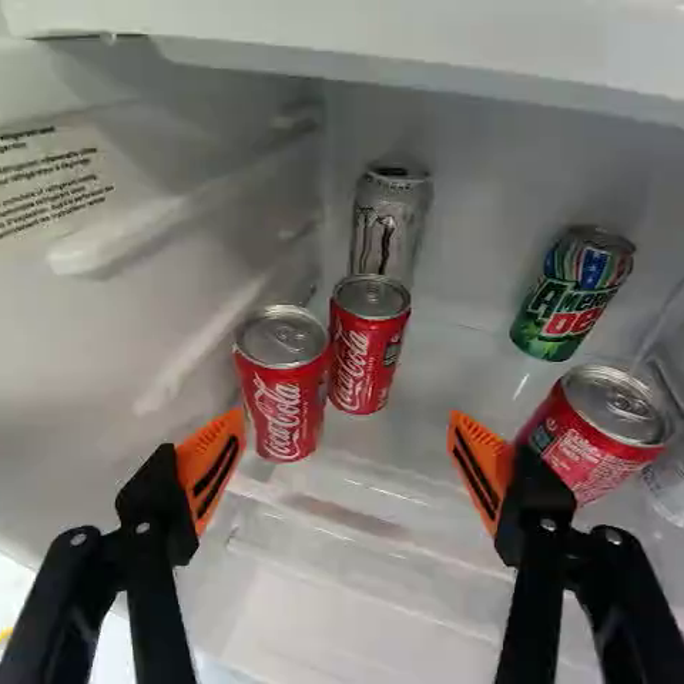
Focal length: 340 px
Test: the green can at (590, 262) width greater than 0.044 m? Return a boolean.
True
